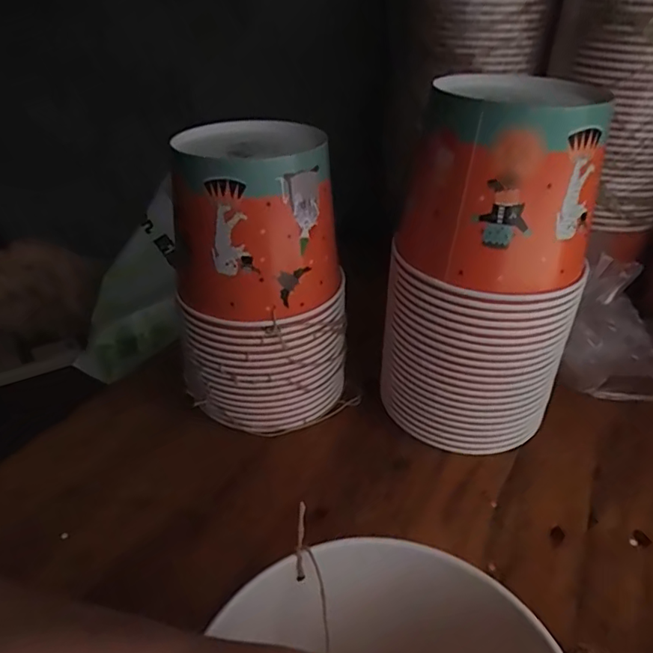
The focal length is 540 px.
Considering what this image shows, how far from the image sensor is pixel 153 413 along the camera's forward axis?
0.53 meters

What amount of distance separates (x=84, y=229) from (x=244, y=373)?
0.96 m

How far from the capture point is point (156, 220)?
89.4 cm

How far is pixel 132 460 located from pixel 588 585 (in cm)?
39.0

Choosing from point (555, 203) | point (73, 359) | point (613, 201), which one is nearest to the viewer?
point (555, 203)

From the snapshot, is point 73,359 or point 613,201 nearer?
point 613,201

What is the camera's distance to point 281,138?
0.49 metres

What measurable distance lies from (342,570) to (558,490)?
0.27 m

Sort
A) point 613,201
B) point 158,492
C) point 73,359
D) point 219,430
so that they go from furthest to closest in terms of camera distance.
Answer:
point 73,359 → point 613,201 → point 219,430 → point 158,492

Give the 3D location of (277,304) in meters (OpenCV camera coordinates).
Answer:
(-0.041, -0.018, 0.447)

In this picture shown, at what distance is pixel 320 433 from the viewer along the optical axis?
514 millimetres

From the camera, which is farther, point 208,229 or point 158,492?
point 158,492

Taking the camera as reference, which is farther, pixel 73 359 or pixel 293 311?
pixel 73 359

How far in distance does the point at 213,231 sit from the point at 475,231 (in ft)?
0.65

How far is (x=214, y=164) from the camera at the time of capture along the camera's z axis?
397 mm

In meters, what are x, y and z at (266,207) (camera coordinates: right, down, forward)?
(-0.046, -0.091, 0.409)

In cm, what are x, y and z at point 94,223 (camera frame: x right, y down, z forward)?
(-53.2, -23.6, 123.1)

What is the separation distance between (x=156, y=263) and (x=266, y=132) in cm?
51.4

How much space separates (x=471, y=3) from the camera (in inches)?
20.34

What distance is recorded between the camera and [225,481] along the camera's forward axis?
1.535 feet

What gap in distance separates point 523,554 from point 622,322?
0.813ft

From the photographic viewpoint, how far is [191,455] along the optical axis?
1.606 ft

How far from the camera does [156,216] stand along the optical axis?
0.89 metres
